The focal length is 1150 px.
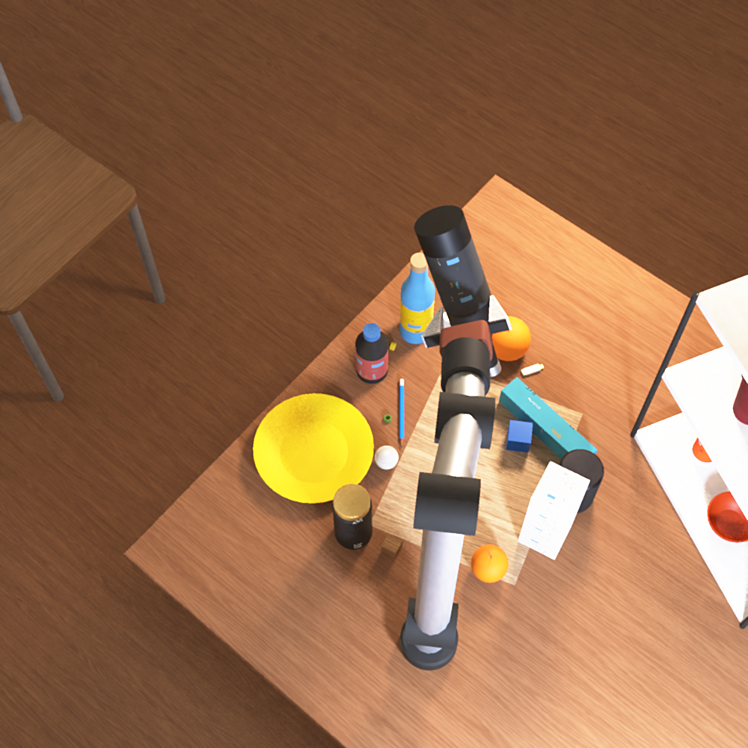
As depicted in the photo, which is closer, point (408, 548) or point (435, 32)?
point (408, 548)

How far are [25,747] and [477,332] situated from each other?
1566mm

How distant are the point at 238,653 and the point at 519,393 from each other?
653mm

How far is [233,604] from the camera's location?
6.234 feet

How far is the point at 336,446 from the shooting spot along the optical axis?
6.664 feet

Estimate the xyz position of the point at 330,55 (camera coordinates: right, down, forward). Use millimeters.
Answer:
(-134, -977, 3543)

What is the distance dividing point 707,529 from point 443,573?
0.62 metres

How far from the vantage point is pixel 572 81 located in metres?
3.49

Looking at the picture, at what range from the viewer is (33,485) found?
112.92 inches

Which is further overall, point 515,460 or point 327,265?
point 327,265

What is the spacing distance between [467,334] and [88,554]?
1.46 metres

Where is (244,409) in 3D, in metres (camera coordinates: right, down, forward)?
(-0.334, 0.091, 2.967)

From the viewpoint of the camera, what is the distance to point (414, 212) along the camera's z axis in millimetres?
3260

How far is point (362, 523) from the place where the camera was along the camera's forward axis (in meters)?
1.84

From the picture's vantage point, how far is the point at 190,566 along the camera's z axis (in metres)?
1.93

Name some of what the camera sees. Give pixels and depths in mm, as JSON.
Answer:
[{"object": "block", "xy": [392, 546], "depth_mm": 1913}, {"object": "box", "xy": [553, 509], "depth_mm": 1774}]

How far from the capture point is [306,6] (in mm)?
3642

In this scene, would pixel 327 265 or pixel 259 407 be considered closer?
pixel 259 407
